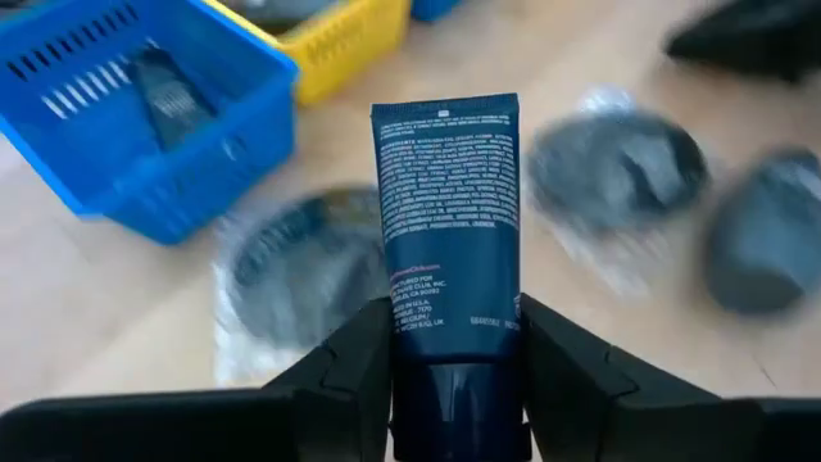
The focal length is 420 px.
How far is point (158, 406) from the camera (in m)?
0.035
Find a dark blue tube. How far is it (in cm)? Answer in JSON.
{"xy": [445, 141], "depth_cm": 8.8}
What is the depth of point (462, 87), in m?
0.264
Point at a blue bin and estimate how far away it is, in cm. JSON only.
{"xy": [75, 122], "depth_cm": 25.5}
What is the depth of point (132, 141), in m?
0.248
